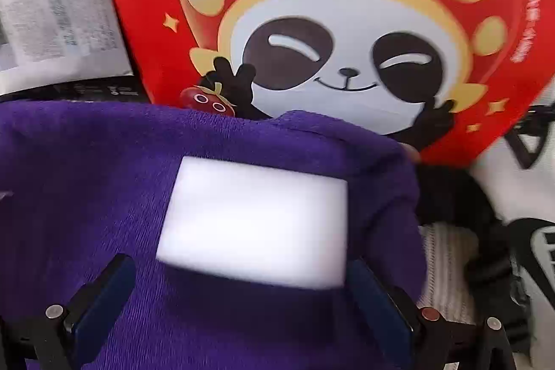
Q1. For someone behind the camera facing the same way, is the purple towel near x=194, y=361 on their left-hand side?
A1. yes

Q2. Say someone nudges the purple towel near x=194, y=361 straight away from the middle of the picture. Would it slide left or right?
A2. left

